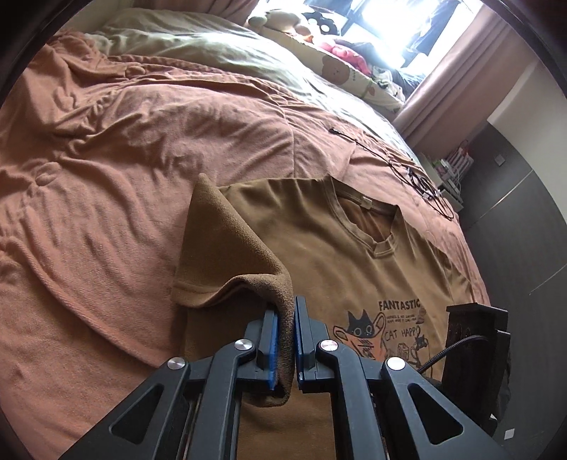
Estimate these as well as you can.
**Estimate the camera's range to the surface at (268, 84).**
19.6 in

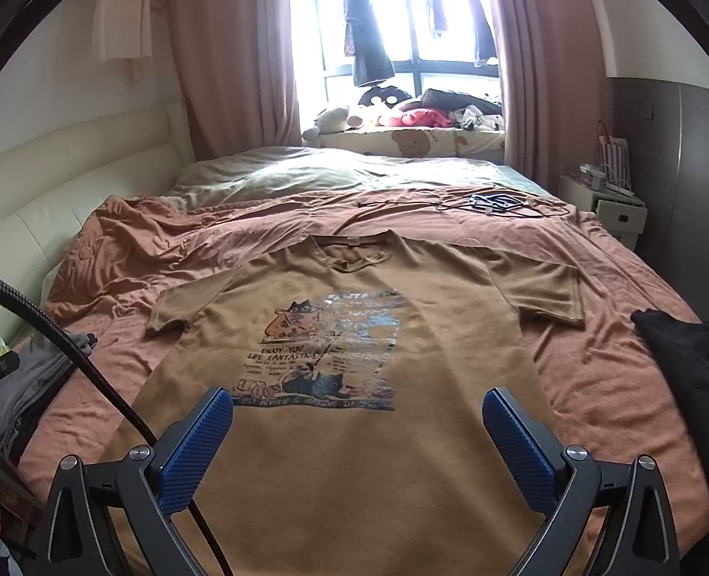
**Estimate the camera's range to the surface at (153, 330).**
18.9 in

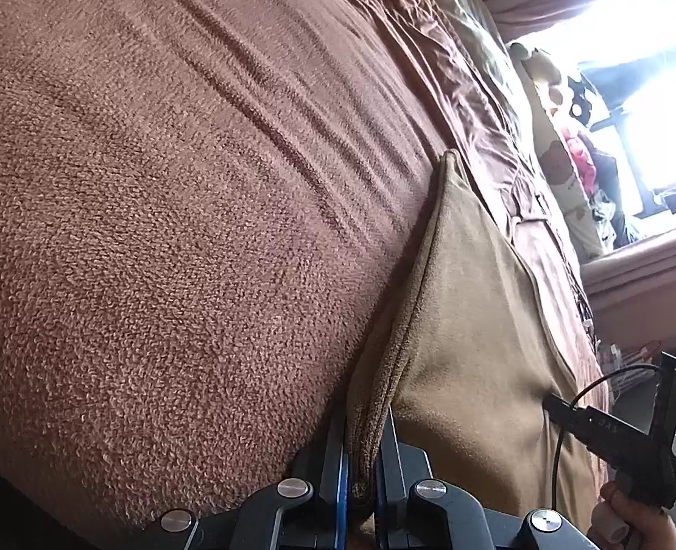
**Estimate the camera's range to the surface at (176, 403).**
3.1 in

